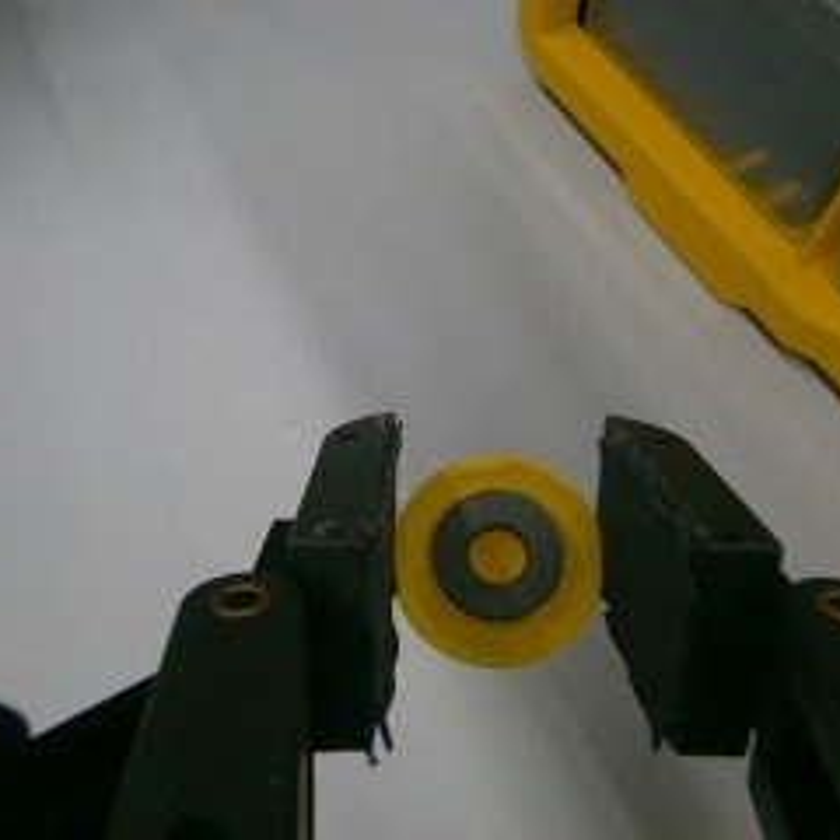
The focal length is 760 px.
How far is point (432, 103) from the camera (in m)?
0.284
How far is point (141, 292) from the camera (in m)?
0.244
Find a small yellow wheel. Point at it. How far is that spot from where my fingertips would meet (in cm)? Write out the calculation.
Where the fingertips would meet: at (482, 464), depth ≈ 11.2 cm
Small yellow wheel: at (498, 530), depth ≈ 8.9 cm
Ahead = object depth − fingertip depth = 8.9 − 11.2 = -2.3 cm
Right of the fingertips ≈ 0.0 cm
Down from the fingertips ≈ 0.6 cm
Total distance = √(ahead² + right² + down²) = √((-2.3)² + 0.0² + 0.6²) = 2.4 cm
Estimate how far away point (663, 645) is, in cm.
7.5
